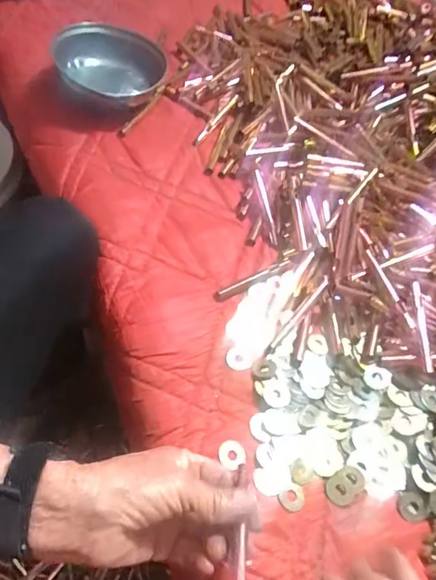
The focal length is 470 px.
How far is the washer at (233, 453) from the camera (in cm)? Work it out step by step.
Edges: (232, 440), (232, 470)
True size ≈ 2.4 cm
Size in the image = 470 - 440 = 30 px
Depth = focal length × true size / size in the image = 470 × 2.4 / 30 = 37.6 cm
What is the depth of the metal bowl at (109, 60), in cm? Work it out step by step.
Edges: (53, 62), (167, 62)
True size ≈ 14.3 cm
Size in the image = 167 - 53 = 114 px
Depth = focal length × true size / size in the image = 470 × 14.3 / 114 = 59.0 cm
